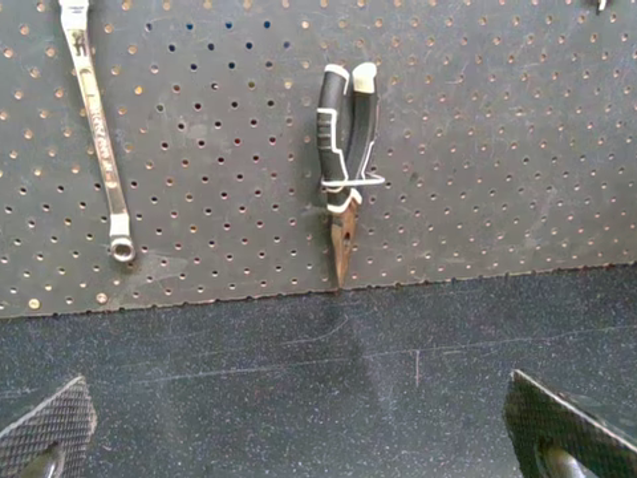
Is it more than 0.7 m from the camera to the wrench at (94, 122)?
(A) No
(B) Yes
(A)

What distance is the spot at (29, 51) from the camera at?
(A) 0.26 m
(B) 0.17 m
(A)

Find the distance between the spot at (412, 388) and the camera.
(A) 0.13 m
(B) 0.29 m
(B)

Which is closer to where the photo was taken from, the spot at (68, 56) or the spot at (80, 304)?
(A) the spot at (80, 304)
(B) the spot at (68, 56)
(B)

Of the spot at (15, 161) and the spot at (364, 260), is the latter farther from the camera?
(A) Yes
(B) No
(A)

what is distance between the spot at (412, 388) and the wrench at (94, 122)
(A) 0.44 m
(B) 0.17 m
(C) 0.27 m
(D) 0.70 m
(C)

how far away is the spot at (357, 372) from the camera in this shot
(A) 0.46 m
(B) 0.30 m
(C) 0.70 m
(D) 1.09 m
(B)

